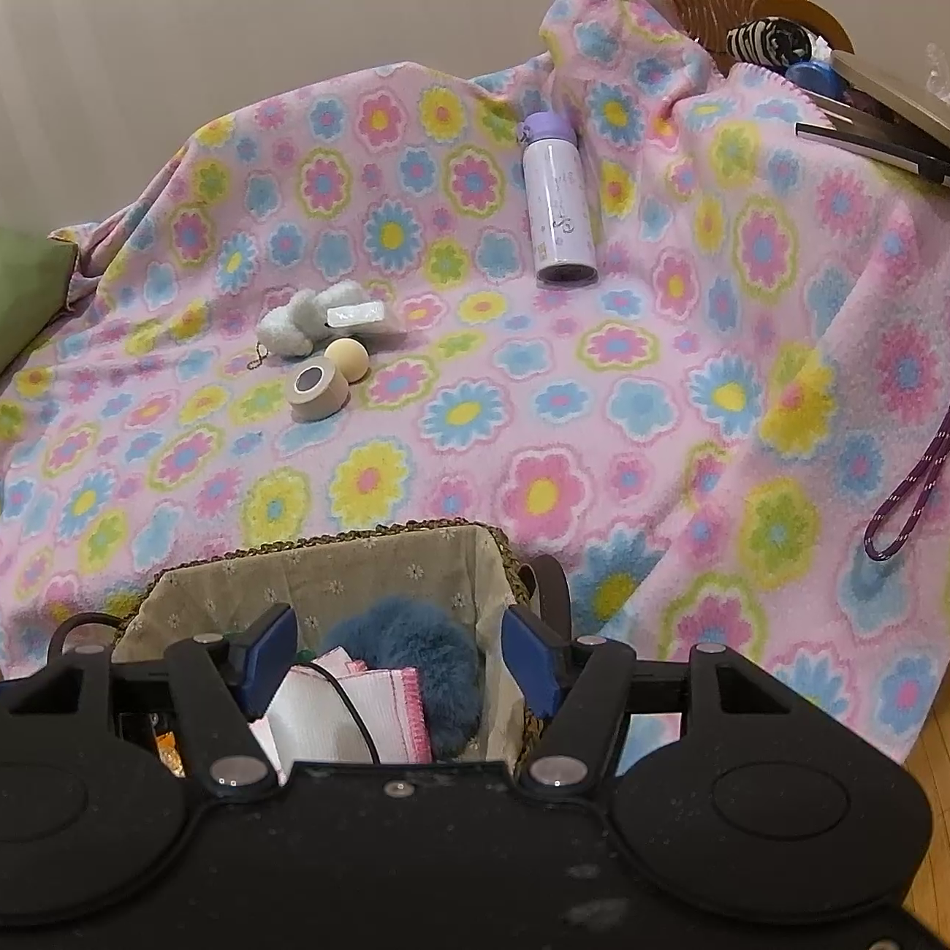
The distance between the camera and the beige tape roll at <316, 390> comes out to 41.9 centimeters.
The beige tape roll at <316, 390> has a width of 4.9 centimeters.
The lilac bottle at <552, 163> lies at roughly 47.6 centimeters from the camera.
